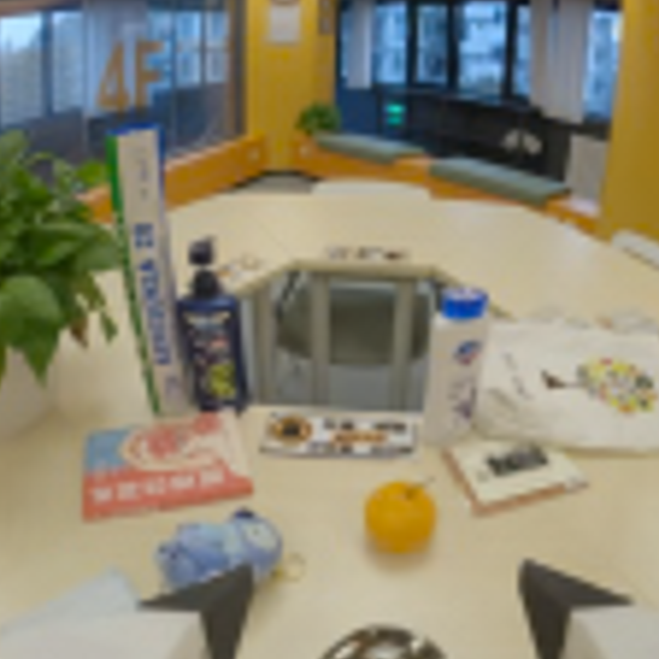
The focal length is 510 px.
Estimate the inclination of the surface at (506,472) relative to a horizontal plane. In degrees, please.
0°
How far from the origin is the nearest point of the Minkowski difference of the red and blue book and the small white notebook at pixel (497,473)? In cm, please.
23.5cm
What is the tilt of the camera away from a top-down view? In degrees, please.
60°
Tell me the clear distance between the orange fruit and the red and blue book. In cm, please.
14.0cm
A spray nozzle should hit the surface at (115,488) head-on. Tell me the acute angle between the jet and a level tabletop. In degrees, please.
87°
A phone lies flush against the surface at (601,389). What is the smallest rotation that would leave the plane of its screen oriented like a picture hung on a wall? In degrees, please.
89°
